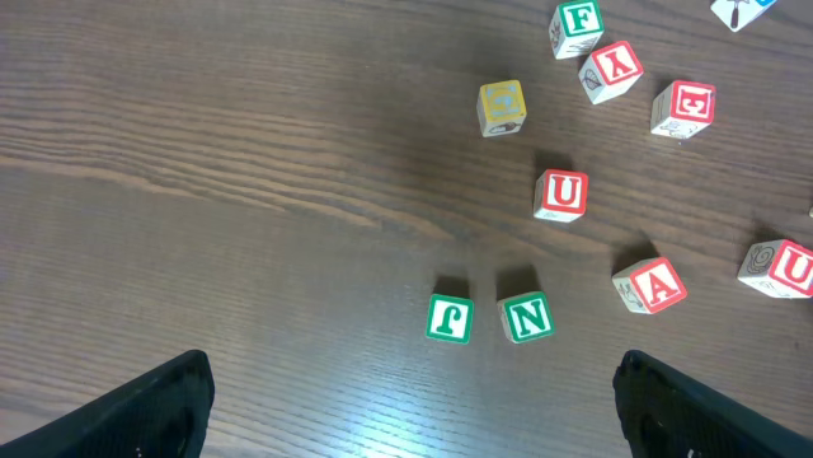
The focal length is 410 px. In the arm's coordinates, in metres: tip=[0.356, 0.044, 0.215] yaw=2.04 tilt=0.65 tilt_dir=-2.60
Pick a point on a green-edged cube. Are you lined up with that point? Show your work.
Green-edged cube: pixel (450, 318)
Where the gripper would land if lowered vertically: (422, 330)
Gap right in the picture ~ 0.021 m
Gap up in the picture ~ 0.010 m
Picture right, in the arm's axes = (cos(yaw), sin(yaw)) = (cos(2.04), sin(2.04)) = (-0.452, 0.892)
Picture up, in the arm's axes = (-sin(yaw), cos(yaw)) = (-0.892, -0.452)
Move = gap right * picture right + gap up * picture up = 0.021 * (-0.452, 0.892) + 0.010 * (-0.892, -0.452) = (-0.018, 0.014) m
Target = tip + move = (0.356, 0.044) + (-0.018, 0.014) = (0.338, 0.058) m
Length of the move = sqrt((-0.018)**2 + 0.014**2) = 0.023 m
Lined up (within 0.02 m)? 0.023 >= 0.02, so no
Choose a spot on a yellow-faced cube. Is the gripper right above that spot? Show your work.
Yellow-faced cube: pixel (501, 102)
Where the gripper would land if lowered vertically: (422, 330)
Gap right in the picture ~ 0.060 m
Gap up in the picture ~ 0.169 m
Picture right, in the arm's axes = (cos(yaw), sin(yaw)) = (cos(2.04), sin(2.04)) = (-0.452, 0.892)
Picture up, in the arm's axes = (-sin(yaw), cos(yaw)) = (-0.892, -0.452)
Move = gap right * picture right + gap up * picture up = 0.060 * (-0.452, 0.892) + 0.169 * (-0.892, -0.452) = (-0.178, -0.023) m
Target = tip + move = (0.356, 0.044) + (-0.178, -0.023) = (0.178, 0.021) m
Length of the move = sqrt((-0.178)**2 + (-0.023)**2) = 0.179 m
Lined up (within 0.02 m)? 0.179 >= 0.02, so no
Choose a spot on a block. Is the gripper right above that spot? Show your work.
Block: pixel (577, 24)
Where the gripper would land if lowered vertically: (422, 330)
Gap right in the picture ~ 0.121 m
Gap up in the picture ~ 0.234 m
Picture right, in the arm's axes = (cos(yaw), sin(yaw)) = (cos(2.04), sin(2.04)) = (-0.452, 0.892)
Picture up, in the arm's axes = (-sin(yaw), cos(yaw)) = (-0.892, -0.452)
Move = gap right * picture right + gap up * picture up = 0.121 * (-0.452, 0.892) + 0.234 * (-0.892, -0.452) = (-0.263, 0.002) m
Target = tip + move = (0.356, 0.044) + (-0.263, 0.002) = (0.093, 0.046) m
Length of the move = sqrt((-0.263)**2 + 0.002**2) = 0.263 m
Lined up (within 0.02 m)? 0.263 >= 0.02, so no
